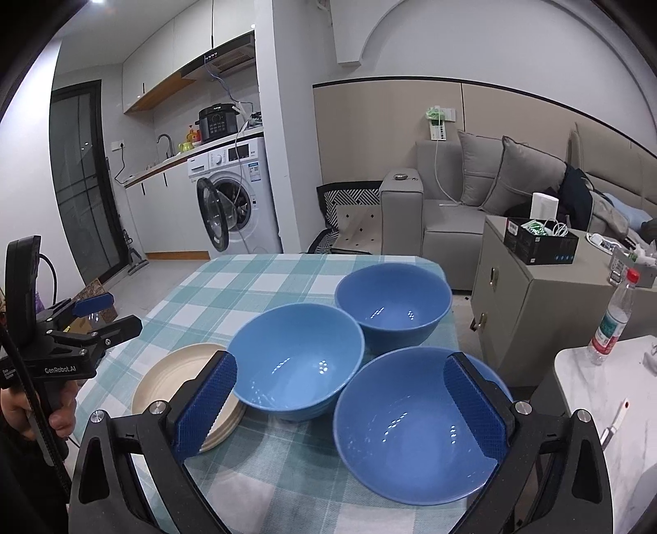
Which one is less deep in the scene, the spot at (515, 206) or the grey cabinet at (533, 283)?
the grey cabinet at (533, 283)

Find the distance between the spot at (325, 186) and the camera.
1.768 m

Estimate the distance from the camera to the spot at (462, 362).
0.092 m

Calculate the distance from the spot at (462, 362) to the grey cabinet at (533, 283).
0.482 m

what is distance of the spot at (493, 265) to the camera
0.678 m

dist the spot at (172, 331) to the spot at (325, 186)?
1.575 m

